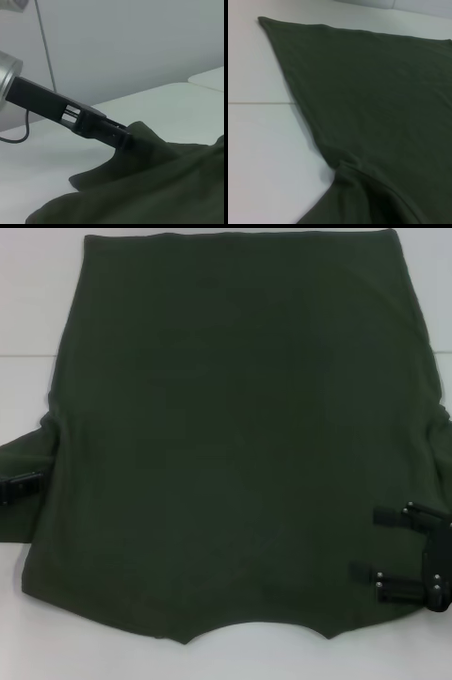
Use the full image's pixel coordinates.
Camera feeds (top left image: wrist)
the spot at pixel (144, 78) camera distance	922 mm
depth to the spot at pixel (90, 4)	851 mm
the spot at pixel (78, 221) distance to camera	478 mm
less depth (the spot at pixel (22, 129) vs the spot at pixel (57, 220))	the spot at pixel (57, 220)
